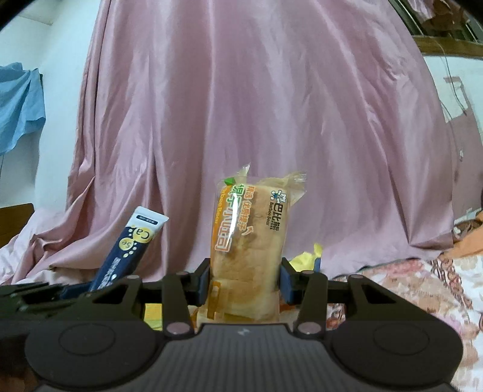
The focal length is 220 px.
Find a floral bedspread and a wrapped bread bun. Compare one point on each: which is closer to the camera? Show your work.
Floral bedspread: pixel (423, 289), depth ≈ 19.5 cm
Wrapped bread bun: pixel (251, 241), depth ≈ 12.1 cm
Compare the depths: 12.1 < 19.5
Answer: wrapped bread bun
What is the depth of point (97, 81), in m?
0.51
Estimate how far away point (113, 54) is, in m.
0.49
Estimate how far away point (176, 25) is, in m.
0.45
